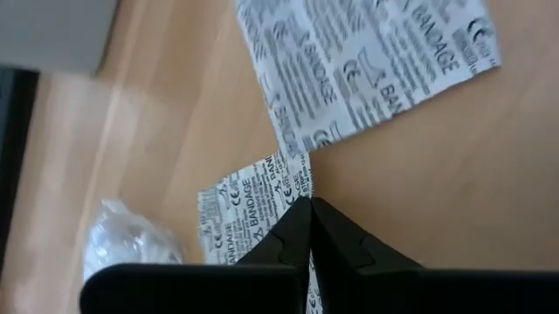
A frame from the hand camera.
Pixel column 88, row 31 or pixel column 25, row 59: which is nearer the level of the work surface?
Pixel column 88, row 31.

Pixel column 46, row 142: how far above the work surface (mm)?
~0 mm.

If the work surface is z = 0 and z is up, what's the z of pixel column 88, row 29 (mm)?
~17 mm.

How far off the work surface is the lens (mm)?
~114 mm.

